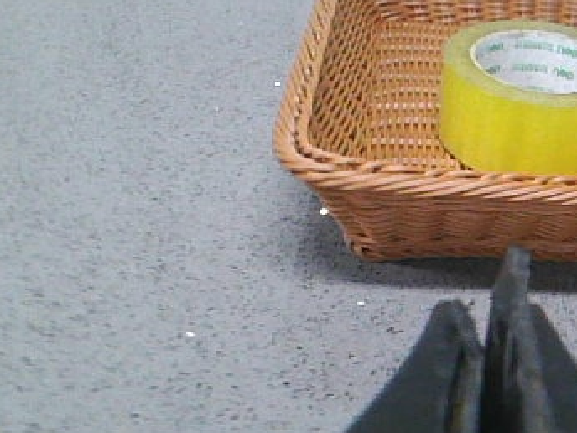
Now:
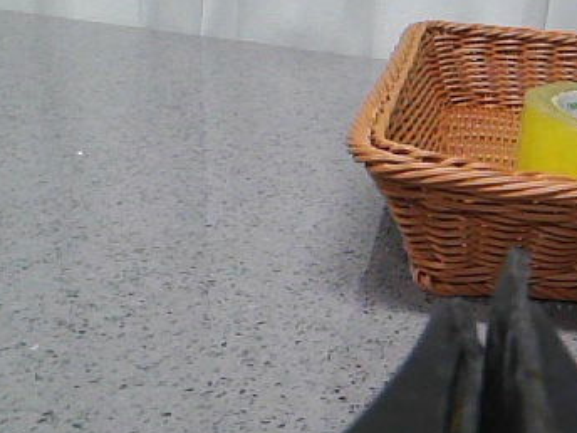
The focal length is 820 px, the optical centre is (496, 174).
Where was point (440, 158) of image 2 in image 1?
[360, 162]
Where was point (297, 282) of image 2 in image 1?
[241, 259]
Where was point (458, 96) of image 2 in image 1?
[388, 11]
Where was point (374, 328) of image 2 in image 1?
[313, 304]
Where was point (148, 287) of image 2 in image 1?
[105, 278]
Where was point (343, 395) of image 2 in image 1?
[286, 380]
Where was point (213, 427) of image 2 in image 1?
[176, 424]
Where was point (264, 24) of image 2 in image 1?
out of view
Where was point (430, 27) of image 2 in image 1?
out of view
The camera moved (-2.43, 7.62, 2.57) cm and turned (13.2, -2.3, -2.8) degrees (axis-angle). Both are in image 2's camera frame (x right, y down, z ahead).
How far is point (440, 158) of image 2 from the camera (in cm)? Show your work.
In image 1: (360, 162)
Lens distortion: small
Without the rotation = (360, 162) rotated by (-13.2, 2.3, 2.8) degrees = (387, 347)
Disparity in y = 347 - 158 = 189 px
Pixels from centre = 347 - 174 = 173 px
Depth = (focal length * move down - pixels from centre * move ahead) / disparity = (820 * 7.62 - 173 * 2.57) / 189 = (6248.4 - 444.61) / 189 = 5803.79 / 189 = 30.7 cm
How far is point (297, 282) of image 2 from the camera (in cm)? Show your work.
In image 1: (241, 259)
Lens distortion: small
Without the rotation = (241, 259) rotated by (-13.2, 2.3, 2.8) degrees = (256, 443)
Disparity in y = 443 - 282 = 161 px
Pixels from centre = 443 - 174 = 269 px
Depth = (focal length * move down - pixels from centre * move ahead) / disparity = (820 * 7.62 - 269 * 2.57) / 161 = (6248.4 - 691.33) / 161 = 5557.07 / 161 = 34.5 cm
